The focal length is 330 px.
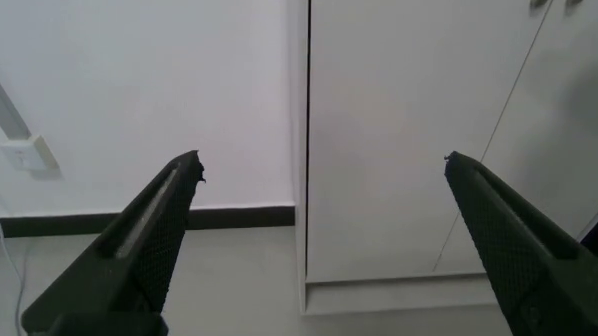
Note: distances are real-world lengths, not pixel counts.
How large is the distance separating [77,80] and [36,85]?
73mm

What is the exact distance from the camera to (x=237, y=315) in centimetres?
63.9

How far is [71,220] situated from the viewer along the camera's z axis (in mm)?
723

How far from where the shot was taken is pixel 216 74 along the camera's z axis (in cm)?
57.7

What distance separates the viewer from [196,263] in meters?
0.721

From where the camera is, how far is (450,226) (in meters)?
0.482

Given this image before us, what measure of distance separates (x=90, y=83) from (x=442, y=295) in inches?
31.31

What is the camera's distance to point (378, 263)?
0.529 meters

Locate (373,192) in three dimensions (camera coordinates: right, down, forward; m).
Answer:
(0.099, 0.033, 0.431)

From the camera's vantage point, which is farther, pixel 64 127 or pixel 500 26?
pixel 64 127

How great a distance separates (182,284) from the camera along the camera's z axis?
0.681m

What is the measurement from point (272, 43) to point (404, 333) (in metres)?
0.595

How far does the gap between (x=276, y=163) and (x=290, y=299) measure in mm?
286

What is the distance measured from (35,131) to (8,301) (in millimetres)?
349

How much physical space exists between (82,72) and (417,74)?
550mm

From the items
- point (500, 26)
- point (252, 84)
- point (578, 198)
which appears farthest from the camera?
point (252, 84)

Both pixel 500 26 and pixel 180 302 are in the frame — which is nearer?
pixel 500 26

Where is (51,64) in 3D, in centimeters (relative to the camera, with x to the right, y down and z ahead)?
(-42.1, -17.6, 54.9)

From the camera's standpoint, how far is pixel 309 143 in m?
0.375

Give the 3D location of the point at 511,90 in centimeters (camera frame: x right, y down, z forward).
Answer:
(23.3, -8.5, 35.5)

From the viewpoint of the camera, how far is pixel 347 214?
452mm

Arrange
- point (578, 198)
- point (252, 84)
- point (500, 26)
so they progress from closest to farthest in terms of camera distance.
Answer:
point (500, 26)
point (578, 198)
point (252, 84)
